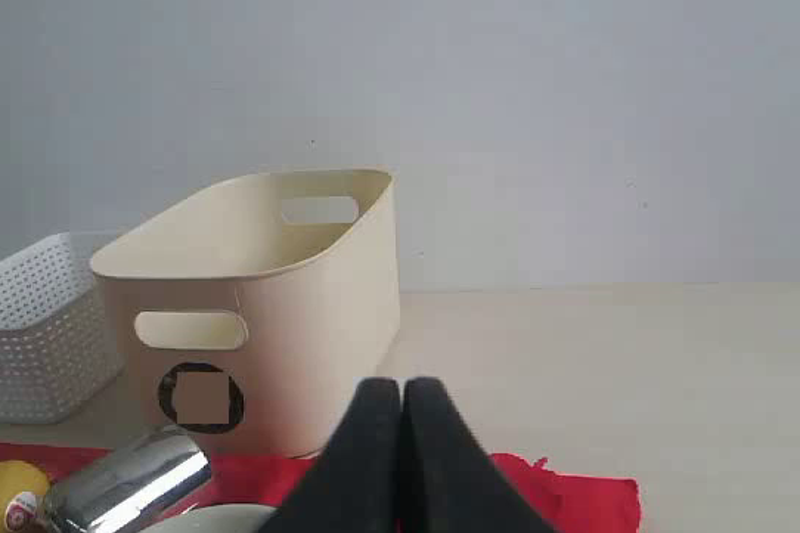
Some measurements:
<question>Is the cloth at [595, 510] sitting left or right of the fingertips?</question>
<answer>right</answer>
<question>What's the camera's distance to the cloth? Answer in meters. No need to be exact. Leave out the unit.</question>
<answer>0.39</answer>
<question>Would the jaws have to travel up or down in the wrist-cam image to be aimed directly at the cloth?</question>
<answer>down</answer>
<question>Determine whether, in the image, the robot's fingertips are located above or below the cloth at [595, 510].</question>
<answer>above</answer>
